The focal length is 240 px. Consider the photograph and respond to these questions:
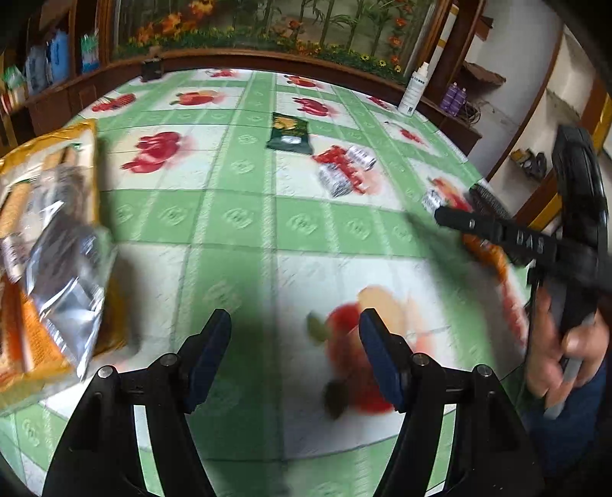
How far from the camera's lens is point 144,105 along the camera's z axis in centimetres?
28.1

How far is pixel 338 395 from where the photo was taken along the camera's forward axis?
11.6cm

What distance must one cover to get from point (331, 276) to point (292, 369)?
70 millimetres

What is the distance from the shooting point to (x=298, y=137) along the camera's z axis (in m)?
0.25

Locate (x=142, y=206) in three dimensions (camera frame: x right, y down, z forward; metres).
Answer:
(-0.127, -0.037, 0.164)

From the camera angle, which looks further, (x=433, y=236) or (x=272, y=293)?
(x=433, y=236)

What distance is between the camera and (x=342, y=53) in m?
0.93

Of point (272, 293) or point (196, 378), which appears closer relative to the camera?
point (196, 378)

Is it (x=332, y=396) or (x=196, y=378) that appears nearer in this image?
(x=196, y=378)

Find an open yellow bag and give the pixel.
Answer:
(90,166)

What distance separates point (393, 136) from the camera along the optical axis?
36.5 centimetres

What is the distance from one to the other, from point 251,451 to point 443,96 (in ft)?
5.58

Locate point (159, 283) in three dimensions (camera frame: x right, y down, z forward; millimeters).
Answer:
(-86, 21, 133)

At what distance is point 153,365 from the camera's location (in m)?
0.07

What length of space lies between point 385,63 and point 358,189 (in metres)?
1.34

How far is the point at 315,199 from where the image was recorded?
0.21 meters

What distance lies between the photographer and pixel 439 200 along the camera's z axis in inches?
7.09

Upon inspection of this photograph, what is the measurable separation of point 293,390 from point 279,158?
0.702 feet
